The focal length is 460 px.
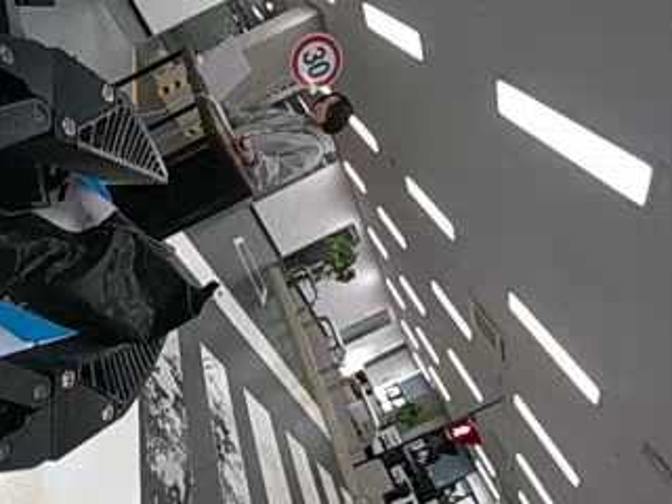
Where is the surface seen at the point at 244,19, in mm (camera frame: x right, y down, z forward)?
(-1537, -3897, 7534)

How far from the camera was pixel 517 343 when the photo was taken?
5.385 meters

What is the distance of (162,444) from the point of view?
216.8 centimetres

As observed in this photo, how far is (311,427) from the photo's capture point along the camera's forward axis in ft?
19.136

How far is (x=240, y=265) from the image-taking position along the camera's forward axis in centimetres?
650.0

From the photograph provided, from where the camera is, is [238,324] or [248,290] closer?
[238,324]

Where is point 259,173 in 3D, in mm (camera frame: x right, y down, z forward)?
(-419, -428, 2463)

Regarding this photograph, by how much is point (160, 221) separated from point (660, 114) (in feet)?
7.547

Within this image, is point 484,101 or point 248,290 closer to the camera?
point 484,101

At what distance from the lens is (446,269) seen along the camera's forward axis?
6.767 metres

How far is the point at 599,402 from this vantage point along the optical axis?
4036 mm

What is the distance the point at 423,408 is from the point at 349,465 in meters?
2.674

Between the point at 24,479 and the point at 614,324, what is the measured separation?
142.97 inches

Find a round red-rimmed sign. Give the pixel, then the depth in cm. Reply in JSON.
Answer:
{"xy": [316, 61], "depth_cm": 414.0}

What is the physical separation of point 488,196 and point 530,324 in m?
1.361

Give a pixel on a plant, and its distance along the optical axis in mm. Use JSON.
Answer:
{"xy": [341, 257], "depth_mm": 9126}

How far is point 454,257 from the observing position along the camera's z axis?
241.61 inches

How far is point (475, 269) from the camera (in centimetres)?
559.1

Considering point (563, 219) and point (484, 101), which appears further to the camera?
point (484, 101)
